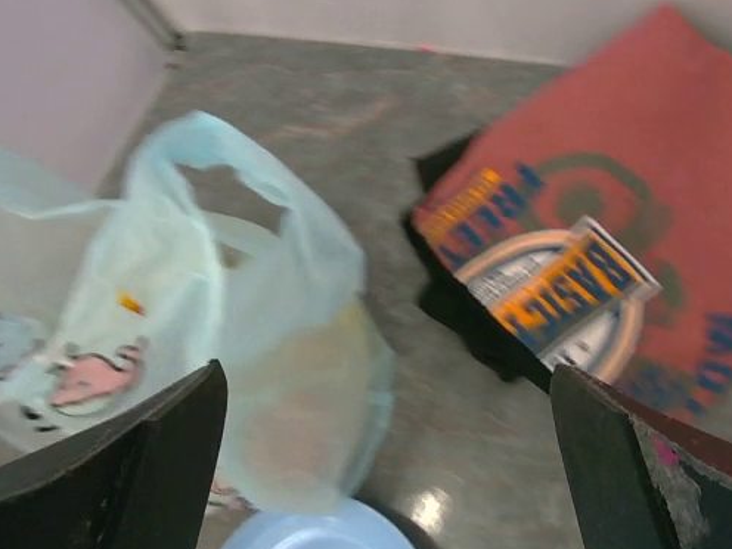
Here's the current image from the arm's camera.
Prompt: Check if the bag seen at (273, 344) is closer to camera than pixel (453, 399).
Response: yes

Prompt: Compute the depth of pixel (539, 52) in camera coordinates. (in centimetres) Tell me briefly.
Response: 53.7 centimetres from the camera.

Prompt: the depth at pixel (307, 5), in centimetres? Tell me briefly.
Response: Close to 64.0 centimetres.

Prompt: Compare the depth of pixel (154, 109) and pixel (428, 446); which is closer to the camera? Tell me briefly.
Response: I'd say pixel (428, 446).

